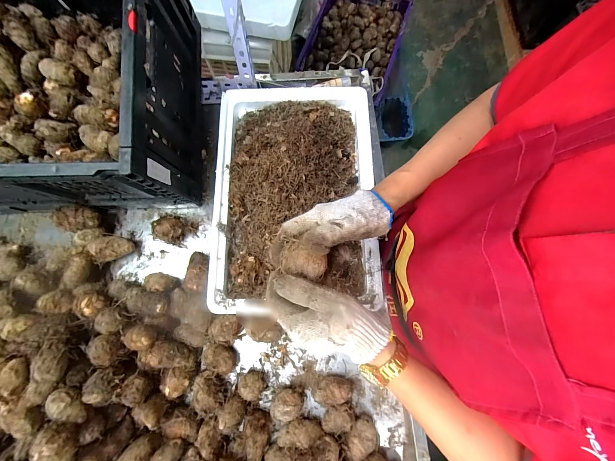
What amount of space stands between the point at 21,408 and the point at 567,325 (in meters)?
0.58

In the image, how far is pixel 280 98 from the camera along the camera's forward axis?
0.54 metres

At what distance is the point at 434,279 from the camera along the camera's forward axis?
0.857 feet

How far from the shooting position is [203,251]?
0.51m

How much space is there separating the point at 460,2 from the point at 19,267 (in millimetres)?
2190

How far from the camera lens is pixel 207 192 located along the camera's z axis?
1.768 ft

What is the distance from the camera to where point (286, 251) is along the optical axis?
11.51 inches

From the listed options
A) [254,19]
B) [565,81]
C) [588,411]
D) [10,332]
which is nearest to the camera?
[588,411]

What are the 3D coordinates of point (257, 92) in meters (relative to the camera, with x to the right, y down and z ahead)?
(-0.102, -0.281, 0.541)

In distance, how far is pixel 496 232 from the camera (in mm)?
202

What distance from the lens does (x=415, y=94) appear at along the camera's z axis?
56.94 inches

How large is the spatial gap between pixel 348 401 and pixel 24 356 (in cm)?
46.5

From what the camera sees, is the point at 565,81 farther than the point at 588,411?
Yes

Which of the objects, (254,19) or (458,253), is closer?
(458,253)

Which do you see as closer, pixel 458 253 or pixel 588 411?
pixel 588 411

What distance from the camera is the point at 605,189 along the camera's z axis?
0.16m

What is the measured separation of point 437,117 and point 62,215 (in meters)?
1.62

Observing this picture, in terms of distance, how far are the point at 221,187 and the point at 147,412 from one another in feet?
1.21

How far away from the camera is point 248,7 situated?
0.65 m

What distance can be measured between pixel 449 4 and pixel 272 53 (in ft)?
4.70

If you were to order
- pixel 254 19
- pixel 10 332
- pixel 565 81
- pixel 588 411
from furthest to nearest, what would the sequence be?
pixel 254 19
pixel 10 332
pixel 565 81
pixel 588 411

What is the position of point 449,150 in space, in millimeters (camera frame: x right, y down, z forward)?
(174, -98, 325)

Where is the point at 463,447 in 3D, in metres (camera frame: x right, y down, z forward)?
(0.151, 0.210, 0.258)
